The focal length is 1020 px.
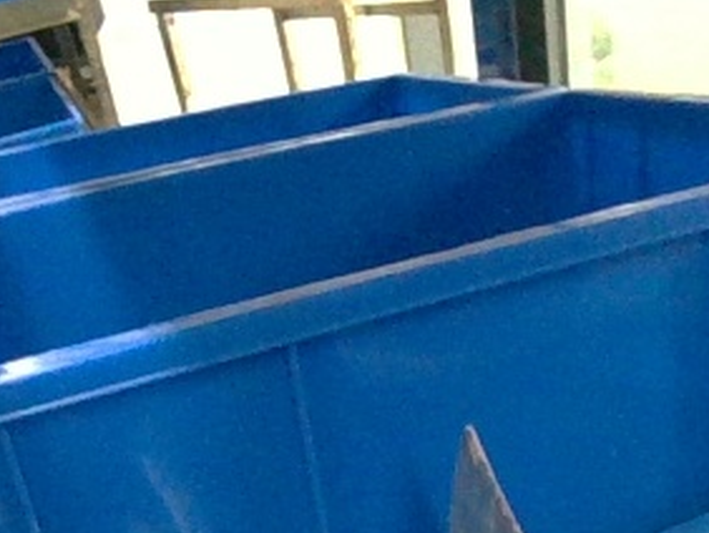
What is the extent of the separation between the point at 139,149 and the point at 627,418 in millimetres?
624

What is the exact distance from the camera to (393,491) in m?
0.384

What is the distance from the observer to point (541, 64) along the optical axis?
2.933 ft

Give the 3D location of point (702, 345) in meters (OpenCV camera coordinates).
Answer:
(0.149, 0.034, 0.428)

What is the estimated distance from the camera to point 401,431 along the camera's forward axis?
0.379 m

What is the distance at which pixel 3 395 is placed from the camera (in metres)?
0.315

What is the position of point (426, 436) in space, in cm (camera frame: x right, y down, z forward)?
(2.8, 6.5, 38.4)

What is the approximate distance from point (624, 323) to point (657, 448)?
2.56 inches

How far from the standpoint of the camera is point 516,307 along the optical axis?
1.266 ft

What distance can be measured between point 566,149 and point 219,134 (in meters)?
0.337

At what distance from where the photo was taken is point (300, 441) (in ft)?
1.194

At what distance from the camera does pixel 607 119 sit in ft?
2.392

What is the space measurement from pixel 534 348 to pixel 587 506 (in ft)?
0.272

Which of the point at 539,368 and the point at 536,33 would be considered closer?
the point at 539,368

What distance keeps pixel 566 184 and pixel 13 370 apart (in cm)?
53.2

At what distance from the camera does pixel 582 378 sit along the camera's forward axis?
1.335 feet

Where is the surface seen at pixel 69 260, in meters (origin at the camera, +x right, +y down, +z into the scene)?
(-0.183, -0.003, 0.664)

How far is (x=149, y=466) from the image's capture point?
34.6cm

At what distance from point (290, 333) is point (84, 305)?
36.2cm
